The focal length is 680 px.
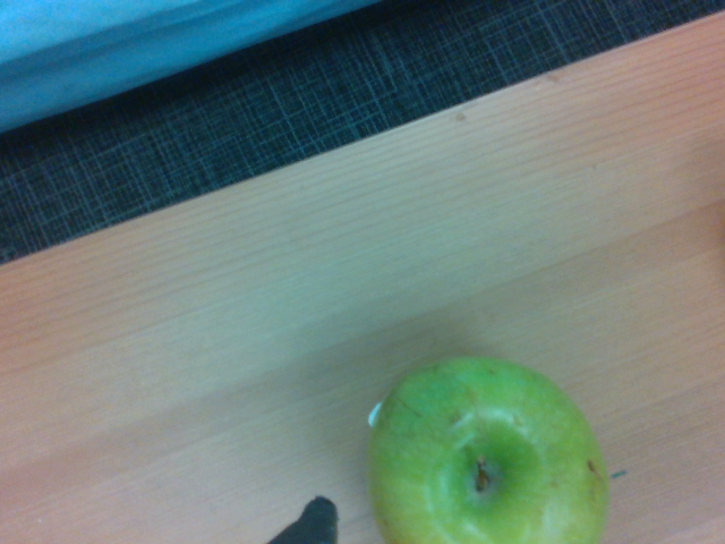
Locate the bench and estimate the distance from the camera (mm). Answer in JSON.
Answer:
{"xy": [283, 317], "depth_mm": 232}

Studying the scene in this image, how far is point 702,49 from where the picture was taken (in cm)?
25.4

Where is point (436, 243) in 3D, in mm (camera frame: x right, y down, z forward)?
(25, -8, 236)

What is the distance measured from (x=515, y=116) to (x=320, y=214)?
0.078 m

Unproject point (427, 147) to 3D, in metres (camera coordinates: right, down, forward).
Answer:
(0.022, -0.041, 0.241)

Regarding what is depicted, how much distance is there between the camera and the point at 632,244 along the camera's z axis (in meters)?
0.239

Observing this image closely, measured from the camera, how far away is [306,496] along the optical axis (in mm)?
221

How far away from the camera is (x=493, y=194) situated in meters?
0.240

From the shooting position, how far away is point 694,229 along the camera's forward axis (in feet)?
0.791

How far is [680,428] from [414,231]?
0.109 m

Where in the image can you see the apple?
(487, 453)

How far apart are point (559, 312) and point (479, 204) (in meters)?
0.046

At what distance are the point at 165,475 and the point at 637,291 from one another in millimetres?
168

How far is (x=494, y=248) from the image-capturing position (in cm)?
23.8

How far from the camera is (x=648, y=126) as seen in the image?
24.8 cm

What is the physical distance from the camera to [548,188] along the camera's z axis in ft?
0.786
